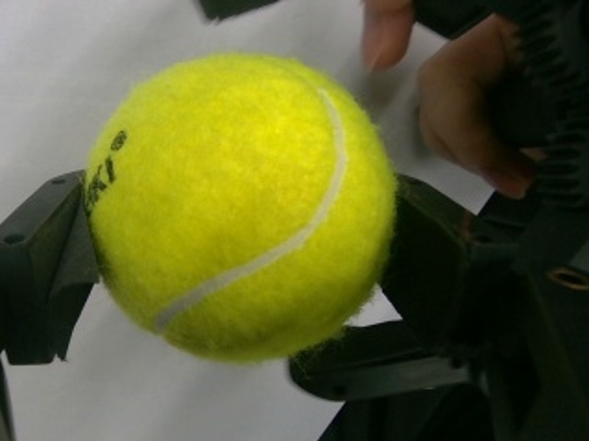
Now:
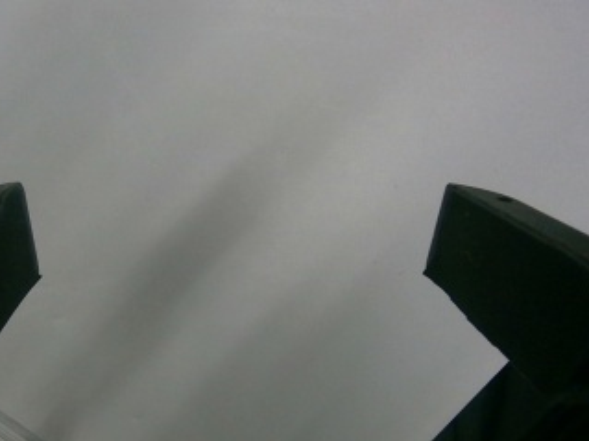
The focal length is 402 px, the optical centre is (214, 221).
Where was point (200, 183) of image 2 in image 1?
hidden
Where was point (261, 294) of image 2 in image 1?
[94, 361]
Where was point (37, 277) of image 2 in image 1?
on the gripper
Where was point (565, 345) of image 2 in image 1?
on the gripper
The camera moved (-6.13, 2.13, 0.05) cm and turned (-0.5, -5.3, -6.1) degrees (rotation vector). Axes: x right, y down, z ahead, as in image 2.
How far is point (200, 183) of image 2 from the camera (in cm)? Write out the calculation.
Same point in image 1: hidden, so can't triangulate
Depth ≈ 16.7 cm
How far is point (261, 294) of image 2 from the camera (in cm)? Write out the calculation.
Same point in image 1: (94, 361)
Lens distortion: small
Without the rotation = (94, 361) rotated by (0.5, 5.3, 6.1) degrees = (120, 343)
Parallax in x = 120 − 261 = -141 px
Pixels from centre = 120 − 214 = -94 px
Depth = (focal length × move right − pixels from centre × move ahead) ÷ parallax = (402 × (-6.13) − (-94) × 0.05) ÷ (-141) = (-2464.26 − (-4.7)) ÷ (-141) = -2459.56 ÷ (-141) = 17.4 cm
